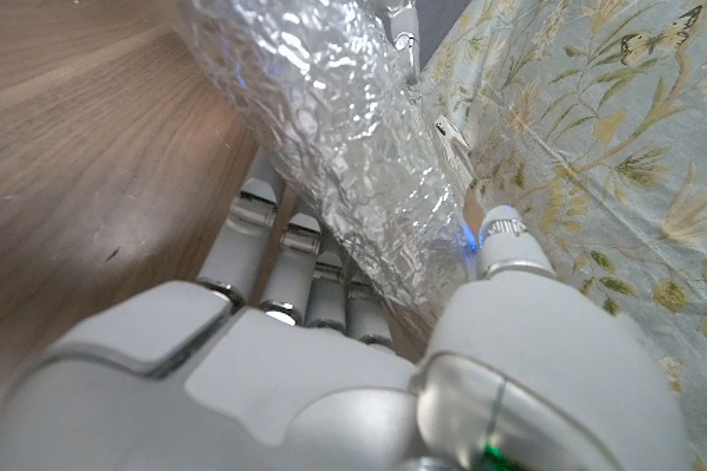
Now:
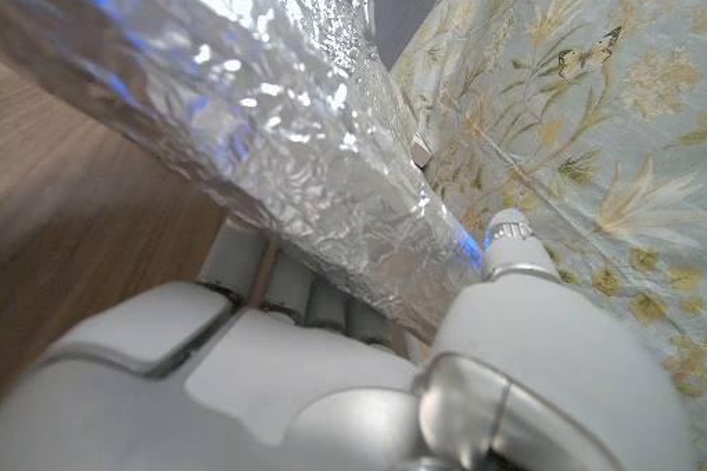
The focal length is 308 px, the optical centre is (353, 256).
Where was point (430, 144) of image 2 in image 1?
[469, 139]
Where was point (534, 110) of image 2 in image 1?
[589, 102]
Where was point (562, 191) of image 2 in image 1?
[620, 193]
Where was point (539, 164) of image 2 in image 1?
[593, 162]
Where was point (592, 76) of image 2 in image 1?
[663, 64]
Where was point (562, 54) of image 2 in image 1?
[625, 39]
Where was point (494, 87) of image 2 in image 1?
[543, 78]
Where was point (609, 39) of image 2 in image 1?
[686, 20]
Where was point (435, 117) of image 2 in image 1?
[475, 109]
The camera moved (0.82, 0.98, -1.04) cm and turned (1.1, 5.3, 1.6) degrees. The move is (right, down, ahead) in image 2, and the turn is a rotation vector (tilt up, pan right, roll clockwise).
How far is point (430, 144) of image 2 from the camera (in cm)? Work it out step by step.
Same point in image 1: (469, 139)
Lens distortion: small, but non-square pixels can throw off triangulation
Depth ~ 83.8 cm
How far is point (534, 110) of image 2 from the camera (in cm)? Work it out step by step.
Same point in image 1: (589, 102)
Lens distortion: small, but non-square pixels can throw off triangulation
Depth ~ 54.2 cm
